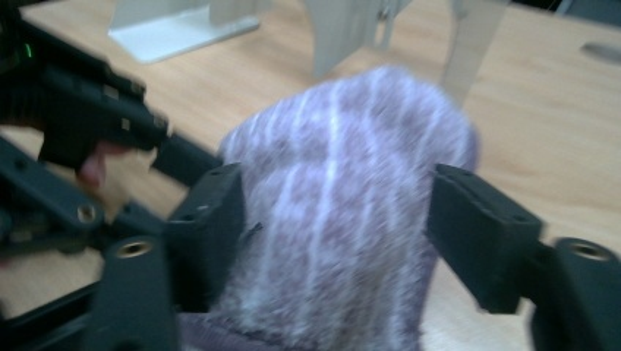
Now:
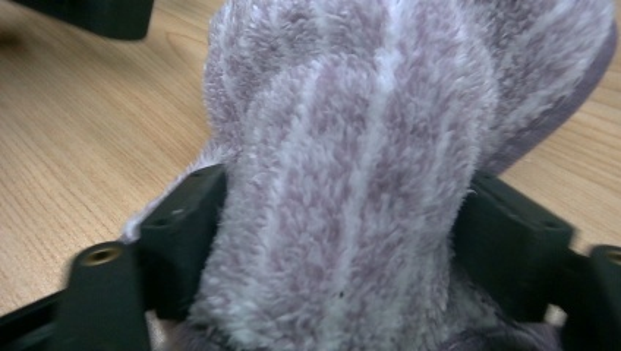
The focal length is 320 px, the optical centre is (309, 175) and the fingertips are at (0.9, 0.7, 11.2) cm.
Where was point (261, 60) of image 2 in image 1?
[261, 165]
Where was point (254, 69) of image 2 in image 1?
[257, 169]
